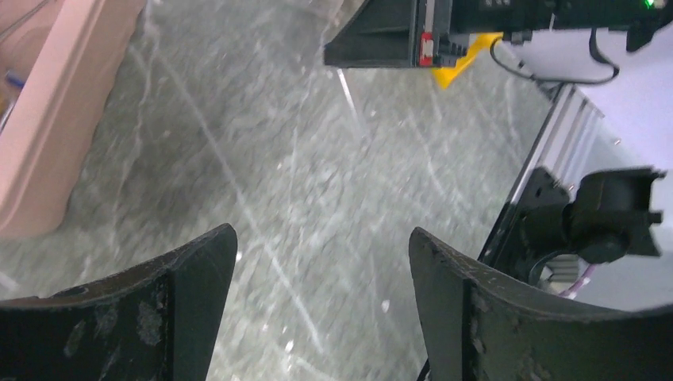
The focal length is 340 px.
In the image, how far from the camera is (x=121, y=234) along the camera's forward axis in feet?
0.931

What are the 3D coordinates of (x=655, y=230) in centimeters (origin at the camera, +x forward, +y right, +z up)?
(30.1, 28.4, -3.4)

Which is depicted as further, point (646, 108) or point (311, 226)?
point (646, 108)

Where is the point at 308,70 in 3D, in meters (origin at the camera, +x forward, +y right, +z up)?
(0.385, -0.031, 0.138)

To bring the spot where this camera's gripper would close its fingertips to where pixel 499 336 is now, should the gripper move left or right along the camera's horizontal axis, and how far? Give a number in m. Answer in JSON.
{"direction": "right", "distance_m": 0.039}

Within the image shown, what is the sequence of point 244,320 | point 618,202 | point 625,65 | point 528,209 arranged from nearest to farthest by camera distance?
point 244,320, point 618,202, point 528,209, point 625,65

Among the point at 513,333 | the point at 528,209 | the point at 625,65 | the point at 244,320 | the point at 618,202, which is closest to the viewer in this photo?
the point at 513,333

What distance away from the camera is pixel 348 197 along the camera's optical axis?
0.369 meters

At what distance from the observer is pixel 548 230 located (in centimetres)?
39.8

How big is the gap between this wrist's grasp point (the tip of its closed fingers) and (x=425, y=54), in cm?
13.9

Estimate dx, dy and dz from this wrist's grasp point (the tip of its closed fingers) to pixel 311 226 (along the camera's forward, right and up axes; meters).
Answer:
(0.197, -0.018, -0.017)

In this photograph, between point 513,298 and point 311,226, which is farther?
point 311,226

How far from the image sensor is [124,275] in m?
0.090

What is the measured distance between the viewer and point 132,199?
0.292m

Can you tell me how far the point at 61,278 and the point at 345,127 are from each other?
29.2 cm

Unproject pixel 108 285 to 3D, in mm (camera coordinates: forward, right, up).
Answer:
(82, -55, -23)

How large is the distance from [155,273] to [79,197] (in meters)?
0.250

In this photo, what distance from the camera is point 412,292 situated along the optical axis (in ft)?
1.222

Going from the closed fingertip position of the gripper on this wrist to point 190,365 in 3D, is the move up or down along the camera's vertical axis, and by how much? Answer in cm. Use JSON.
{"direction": "down", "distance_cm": 3.5}

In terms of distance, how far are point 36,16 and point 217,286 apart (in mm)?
326

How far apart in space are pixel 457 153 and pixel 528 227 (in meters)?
0.127

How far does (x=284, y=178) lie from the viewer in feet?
1.140

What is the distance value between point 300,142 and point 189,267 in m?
0.272

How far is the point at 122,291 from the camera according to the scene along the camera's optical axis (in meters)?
0.076

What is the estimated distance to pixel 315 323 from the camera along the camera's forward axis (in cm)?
32.7

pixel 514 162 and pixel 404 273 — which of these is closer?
pixel 404 273

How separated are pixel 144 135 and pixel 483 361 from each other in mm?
323
